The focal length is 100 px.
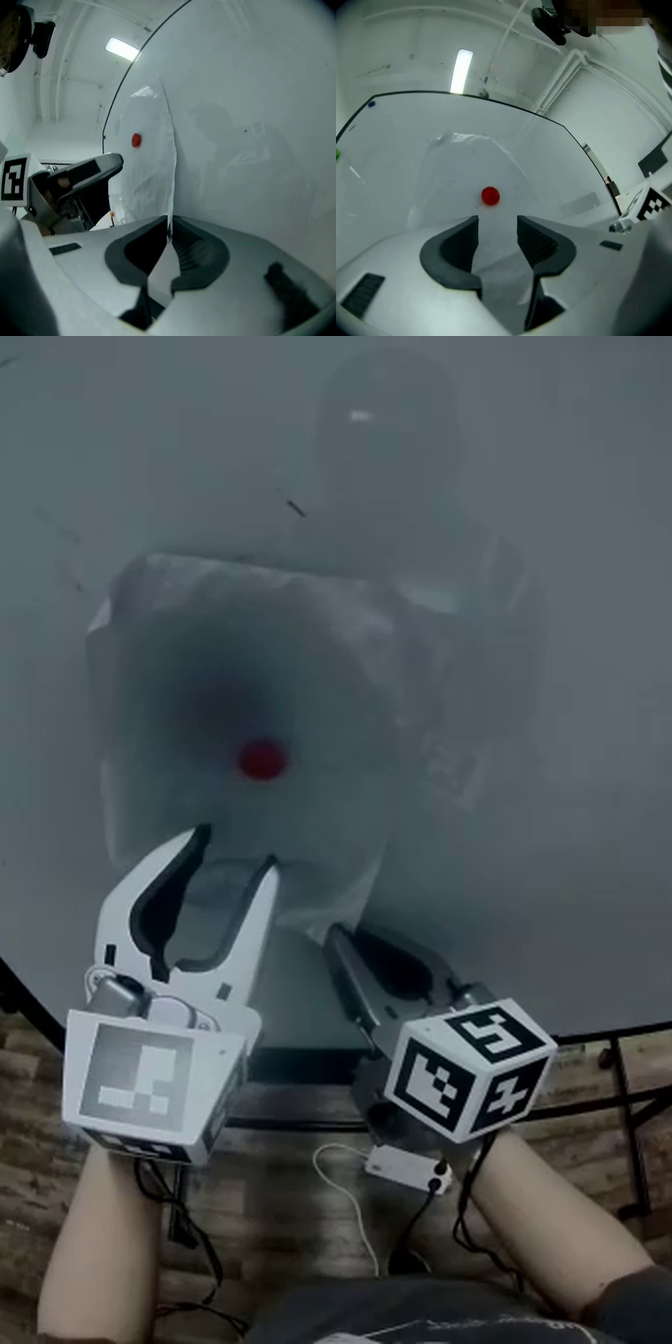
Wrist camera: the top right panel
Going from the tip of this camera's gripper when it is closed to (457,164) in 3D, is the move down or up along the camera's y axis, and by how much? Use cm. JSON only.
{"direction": "up", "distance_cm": 5.8}

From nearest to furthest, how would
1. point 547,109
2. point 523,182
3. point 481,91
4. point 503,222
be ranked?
point 503,222 → point 523,182 → point 481,91 → point 547,109

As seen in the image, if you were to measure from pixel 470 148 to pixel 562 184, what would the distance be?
0.25 metres

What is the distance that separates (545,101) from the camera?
5.675 feet

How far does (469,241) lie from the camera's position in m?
0.07

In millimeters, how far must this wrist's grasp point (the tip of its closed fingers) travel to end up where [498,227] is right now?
38

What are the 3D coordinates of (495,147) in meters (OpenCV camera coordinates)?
(-0.019, -0.047, 0.223)

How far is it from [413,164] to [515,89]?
2.51m

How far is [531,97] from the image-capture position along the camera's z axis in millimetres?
2149

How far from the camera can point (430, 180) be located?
124mm

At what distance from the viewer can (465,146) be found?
187mm

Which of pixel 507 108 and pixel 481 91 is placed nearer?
pixel 507 108

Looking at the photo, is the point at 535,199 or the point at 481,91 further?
the point at 481,91

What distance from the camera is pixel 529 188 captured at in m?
0.20

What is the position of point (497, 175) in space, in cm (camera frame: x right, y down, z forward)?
(-1.3, 1.4, 18.0)

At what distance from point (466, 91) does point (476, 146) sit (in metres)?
1.91

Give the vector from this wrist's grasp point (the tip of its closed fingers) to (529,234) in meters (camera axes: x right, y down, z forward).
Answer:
(0.021, 0.003, -0.036)

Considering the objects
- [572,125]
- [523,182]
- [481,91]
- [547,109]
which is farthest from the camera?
[547,109]

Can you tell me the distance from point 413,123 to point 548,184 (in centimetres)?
34.7

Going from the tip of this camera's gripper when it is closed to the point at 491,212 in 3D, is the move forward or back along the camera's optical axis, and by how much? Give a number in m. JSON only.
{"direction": "forward", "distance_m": 0.027}

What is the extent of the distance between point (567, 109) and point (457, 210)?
237.3 centimetres

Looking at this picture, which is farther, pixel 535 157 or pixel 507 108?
pixel 507 108

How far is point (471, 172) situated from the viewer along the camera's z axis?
16.1 cm

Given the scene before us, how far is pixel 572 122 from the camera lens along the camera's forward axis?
162.4 cm

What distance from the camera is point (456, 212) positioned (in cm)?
11.7

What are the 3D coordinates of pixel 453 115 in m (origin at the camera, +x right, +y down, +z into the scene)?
(-0.134, -0.142, 0.230)

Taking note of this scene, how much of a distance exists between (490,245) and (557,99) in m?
2.59
